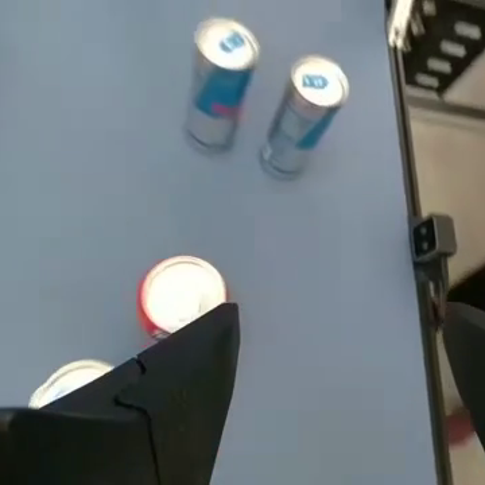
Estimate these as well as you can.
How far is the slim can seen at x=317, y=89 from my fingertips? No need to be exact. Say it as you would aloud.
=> thirty-one centimetres
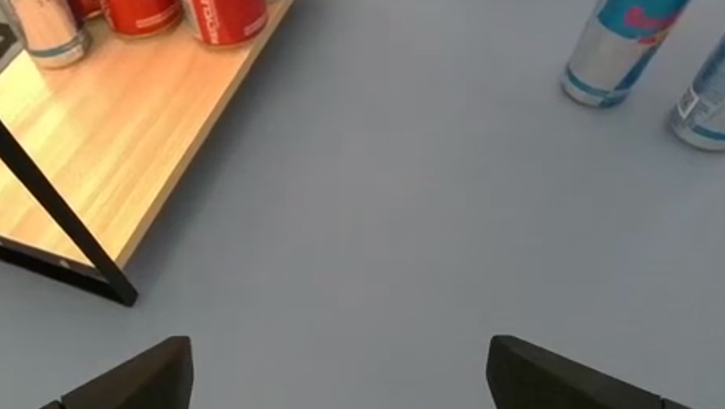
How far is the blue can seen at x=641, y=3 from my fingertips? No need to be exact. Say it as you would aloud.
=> thirty-six centimetres
